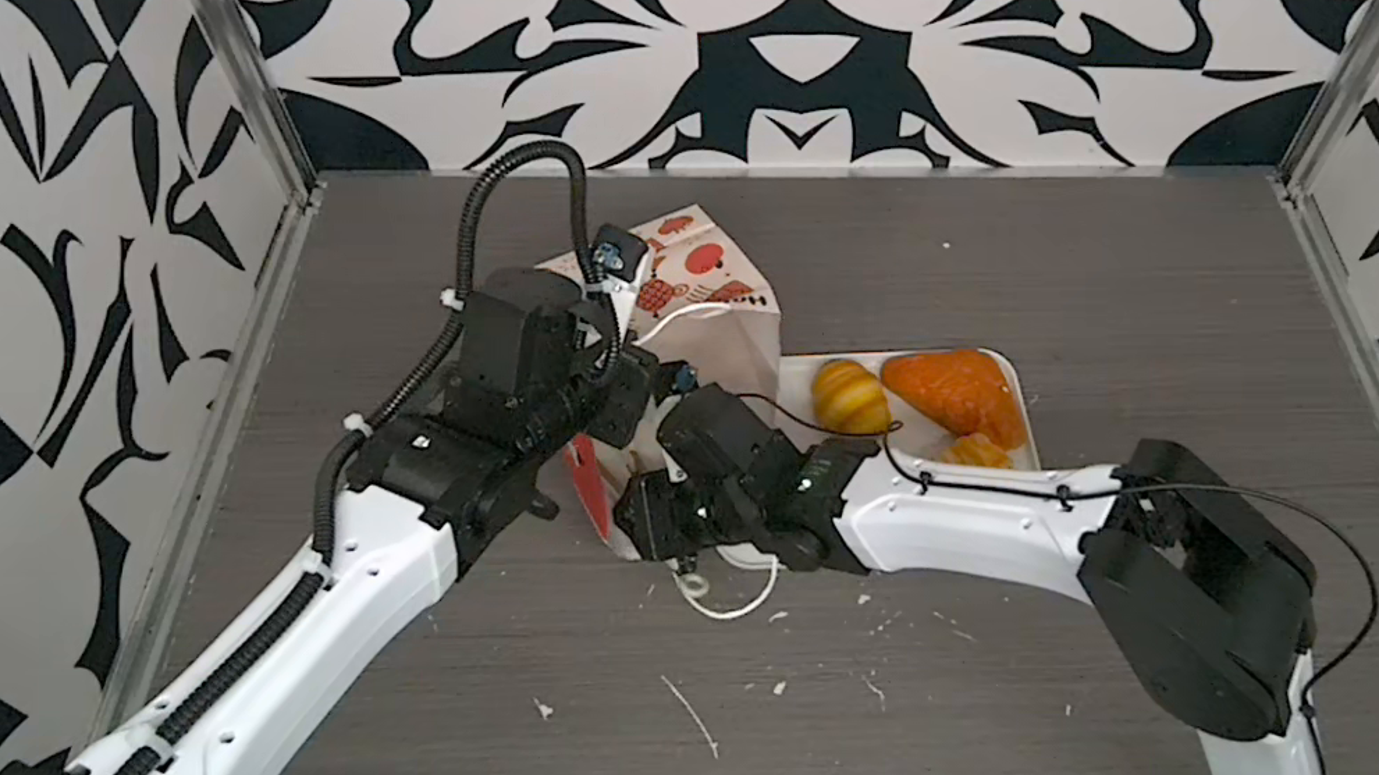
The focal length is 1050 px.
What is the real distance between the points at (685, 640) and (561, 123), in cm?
61.3
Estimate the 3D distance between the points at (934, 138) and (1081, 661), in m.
0.617
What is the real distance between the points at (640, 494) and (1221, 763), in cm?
41.4
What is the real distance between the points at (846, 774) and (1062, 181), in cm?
71.0
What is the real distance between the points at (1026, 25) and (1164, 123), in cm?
22.4
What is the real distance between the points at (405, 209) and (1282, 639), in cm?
102.7
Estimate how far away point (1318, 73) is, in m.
1.164
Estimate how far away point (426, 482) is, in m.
0.556
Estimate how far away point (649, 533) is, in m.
0.785
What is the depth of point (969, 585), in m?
0.917
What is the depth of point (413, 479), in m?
0.561
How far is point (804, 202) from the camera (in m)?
1.250
